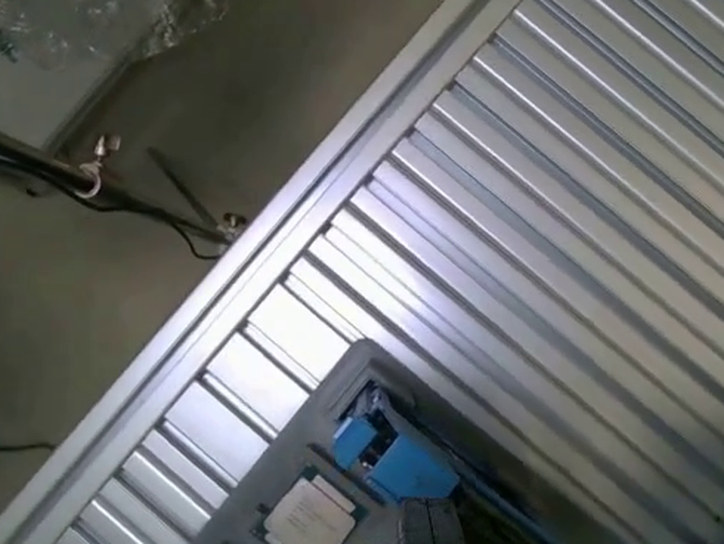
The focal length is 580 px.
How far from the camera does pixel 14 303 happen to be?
48.71 inches

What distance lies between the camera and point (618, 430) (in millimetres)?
345

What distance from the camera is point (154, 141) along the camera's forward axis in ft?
4.13

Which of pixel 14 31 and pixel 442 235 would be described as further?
pixel 14 31

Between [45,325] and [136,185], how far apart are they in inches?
13.82

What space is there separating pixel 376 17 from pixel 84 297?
85.9 cm

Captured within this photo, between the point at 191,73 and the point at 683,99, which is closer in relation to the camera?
the point at 683,99

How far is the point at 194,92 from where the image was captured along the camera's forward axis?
126.4 cm

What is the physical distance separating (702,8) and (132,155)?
1.14 m

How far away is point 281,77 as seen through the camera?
4.119 ft

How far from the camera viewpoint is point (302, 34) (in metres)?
1.26

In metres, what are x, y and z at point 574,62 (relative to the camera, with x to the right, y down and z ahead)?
(0.135, -0.133, 0.368)

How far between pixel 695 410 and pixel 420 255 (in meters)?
0.19

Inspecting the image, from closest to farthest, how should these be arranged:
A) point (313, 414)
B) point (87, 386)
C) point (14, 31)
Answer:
1. point (313, 414)
2. point (14, 31)
3. point (87, 386)

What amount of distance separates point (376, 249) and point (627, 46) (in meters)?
0.21

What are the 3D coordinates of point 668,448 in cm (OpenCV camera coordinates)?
(18.6, 10.7, 34.2)

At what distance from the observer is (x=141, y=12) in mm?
1121

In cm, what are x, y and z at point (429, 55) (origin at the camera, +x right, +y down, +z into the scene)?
(4.3, -13.8, 37.4)

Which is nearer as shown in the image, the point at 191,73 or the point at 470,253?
the point at 470,253

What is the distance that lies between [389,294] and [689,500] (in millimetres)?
221

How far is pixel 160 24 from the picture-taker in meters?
1.15

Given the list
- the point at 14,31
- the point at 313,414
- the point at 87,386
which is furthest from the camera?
the point at 87,386

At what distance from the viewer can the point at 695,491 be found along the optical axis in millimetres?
339
